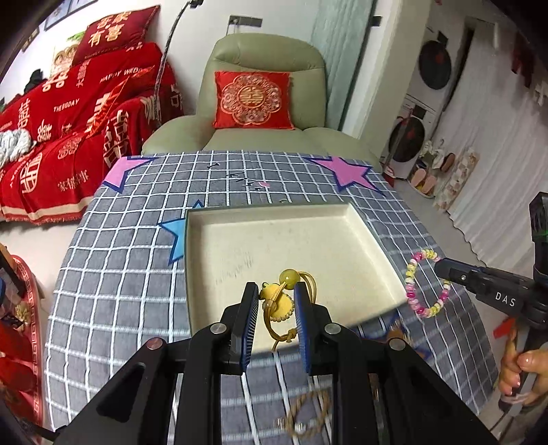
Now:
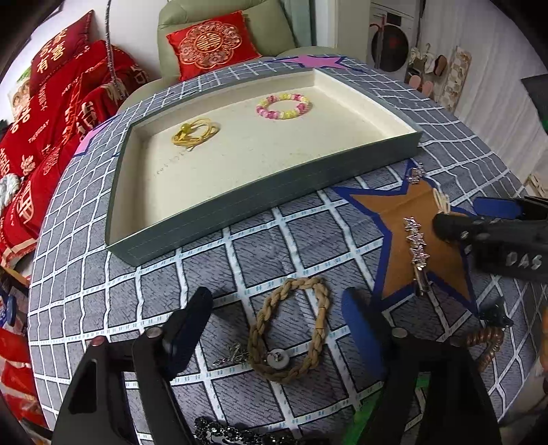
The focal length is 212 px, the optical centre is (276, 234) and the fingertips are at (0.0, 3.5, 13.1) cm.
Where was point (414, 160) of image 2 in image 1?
[399, 311]
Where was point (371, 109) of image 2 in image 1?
[383, 263]
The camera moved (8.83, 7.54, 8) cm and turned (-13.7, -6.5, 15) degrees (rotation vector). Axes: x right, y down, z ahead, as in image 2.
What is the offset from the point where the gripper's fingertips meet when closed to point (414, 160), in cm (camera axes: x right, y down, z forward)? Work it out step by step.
Same point in image 1: (399, 311)
Lens distortion: too large to triangulate
Estimated depth ≈ 18.0 cm
Right of the camera ≈ 14.7 cm
Down from the camera ≈ -7.9 cm
From the fingertips = (right, down, depth) - fingertips = (14.7, -7.9, 18.0) - (0.0, 3.5, 13.1) = (14.7, -11.4, 4.9) cm
Between the fingers? no
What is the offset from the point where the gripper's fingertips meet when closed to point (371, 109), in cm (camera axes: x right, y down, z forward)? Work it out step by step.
Same point in image 1: (383, 263)
Lens distortion: too large to triangulate
Estimated depth ≈ 20.3 cm
Right of the camera ≈ 11.4 cm
Down from the camera ≈ -15.1 cm
From the fingertips = (right, down, depth) - fingertips = (11.4, -15.1, 20.3) - (0.0, 3.5, 13.1) = (11.4, -18.6, 7.2) cm
Between the fingers? no
